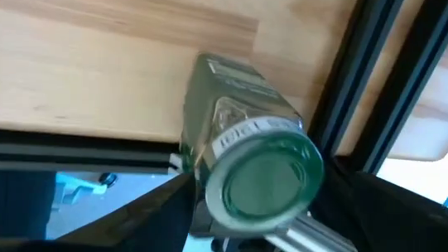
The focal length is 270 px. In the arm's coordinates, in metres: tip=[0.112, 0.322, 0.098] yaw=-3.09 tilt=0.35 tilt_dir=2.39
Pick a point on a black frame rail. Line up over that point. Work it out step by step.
Black frame rail: at (348, 84)
Where the gripper would land: (233, 81)
Error right in the image ≈ 0.081 m
Error up in the image ≈ -0.003 m
Image right, in the arm's axes = (cos(yaw), sin(yaw)) = (cos(-3.09), sin(-3.09)) = (-0.999, -0.052)
Image up, in the arm's axes = (-sin(yaw), cos(yaw)) = (0.052, -0.999)
Move = error right * image right + error up * image up = 0.081 * (-0.999, -0.052) + (-0.003) * (0.052, -0.999) = (-0.081, -0.001) m
Goal = tip + move = (0.112, 0.322) + (-0.081, -0.001) = (0.031, 0.321) m
Length of the move = sqrt((-0.081)^2 + (-0.001)^2) = 0.081 m
Lined up before the move (within 0.02 m)? 0.081 >= 0.02, so no
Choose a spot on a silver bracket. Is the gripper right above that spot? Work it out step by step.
Silver bracket: at (316, 240)
Where the gripper would land: (233, 81)
Error right in the image ≈ 0.029 m
Error up in the image ≈ -0.061 m
Image right, in the arm's axes = (cos(yaw), sin(yaw)) = (cos(-3.09), sin(-3.09)) = (-0.999, -0.052)
Image up, in the arm's axes = (-sin(yaw), cos(yaw)) = (0.052, -0.999)
Move = error right * image right + error up * image up = 0.029 * (-0.999, -0.052) + (-0.061) * (0.052, -0.999) = (-0.032, 0.059) m
Goal = tip + move = (0.112, 0.322) + (-0.032, 0.059) = (0.080, 0.381) m
Length of the move = sqrt((-0.032)^2 + 0.059^2) = 0.067 m
Lined up (within 0.02 m)? 0.067 >= 0.02, so no
